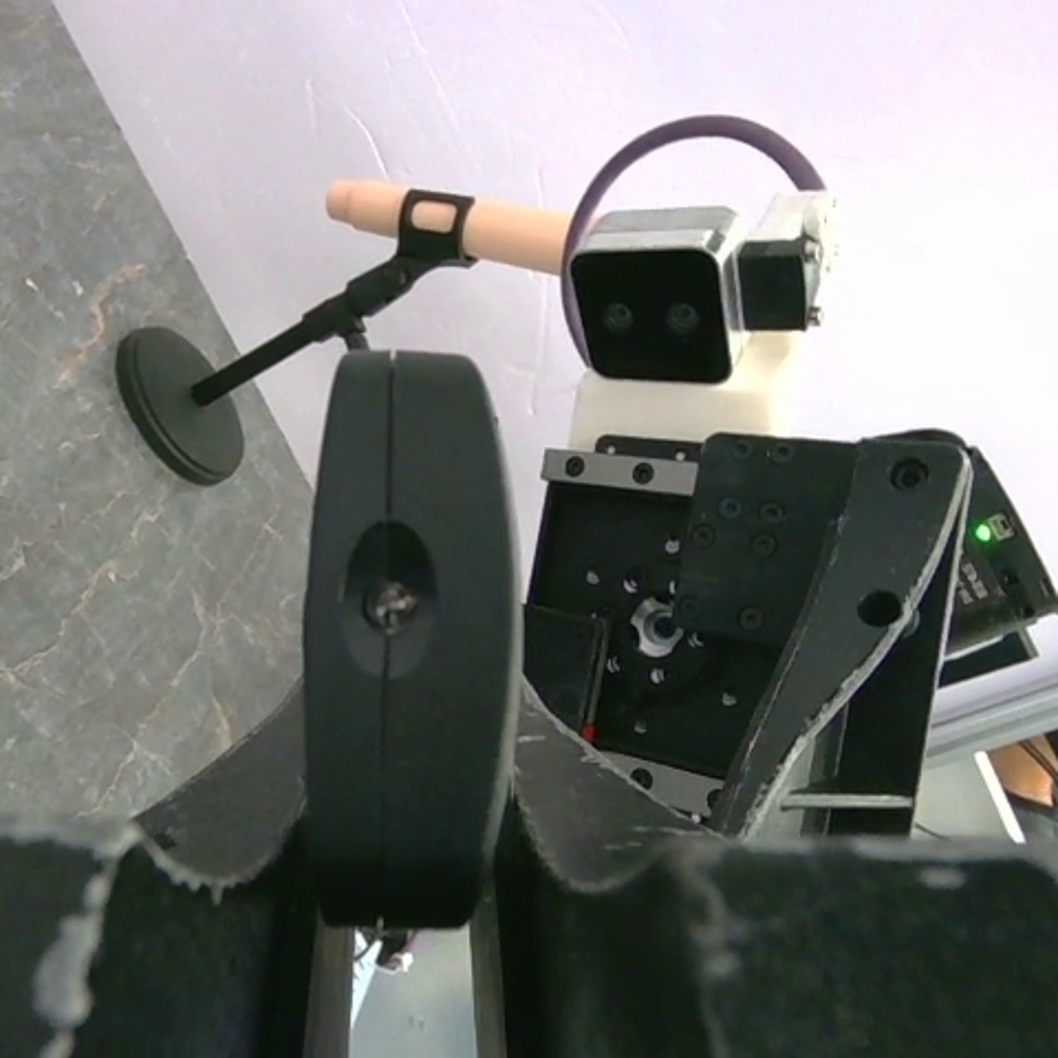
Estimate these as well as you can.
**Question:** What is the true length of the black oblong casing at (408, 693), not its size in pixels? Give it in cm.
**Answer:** It's 4cm long.

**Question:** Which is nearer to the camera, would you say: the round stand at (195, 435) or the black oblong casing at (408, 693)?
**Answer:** It's the black oblong casing.

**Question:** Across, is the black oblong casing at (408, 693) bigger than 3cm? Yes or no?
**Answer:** no

